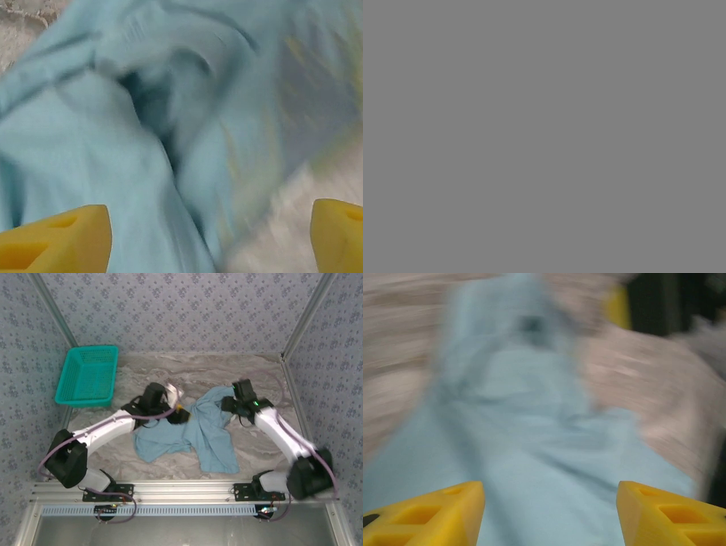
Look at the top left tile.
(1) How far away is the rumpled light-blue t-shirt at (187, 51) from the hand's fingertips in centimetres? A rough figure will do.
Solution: Close to 11cm.
